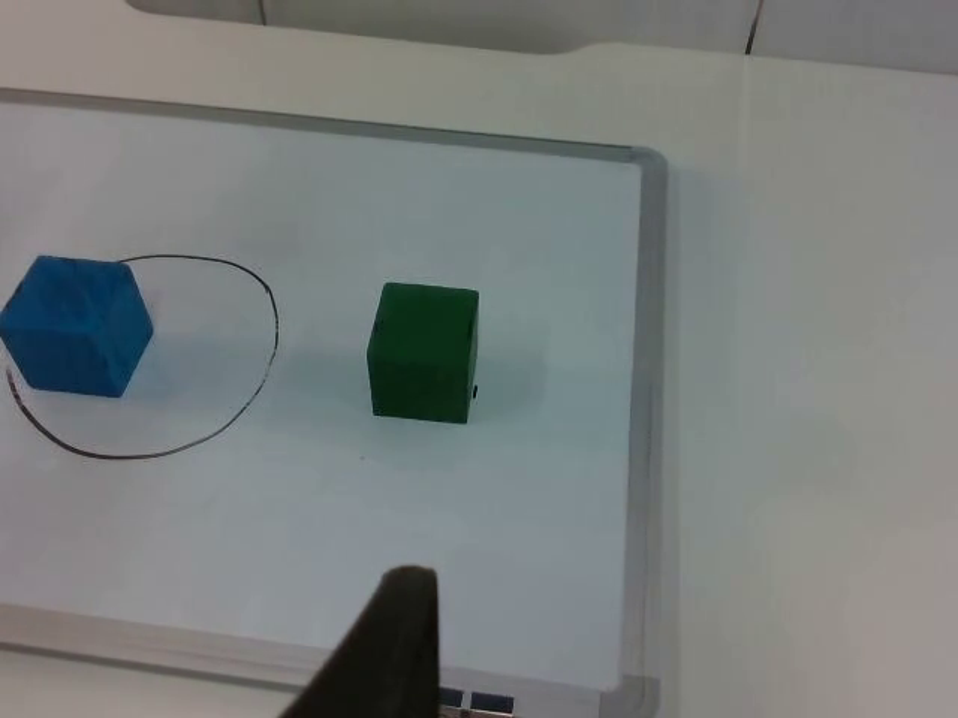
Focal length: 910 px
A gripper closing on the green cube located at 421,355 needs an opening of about 2.0 in.
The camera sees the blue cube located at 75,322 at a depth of 17.3 in.
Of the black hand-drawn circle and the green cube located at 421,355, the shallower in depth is the green cube.
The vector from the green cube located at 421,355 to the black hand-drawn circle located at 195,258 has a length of 7.6 in.
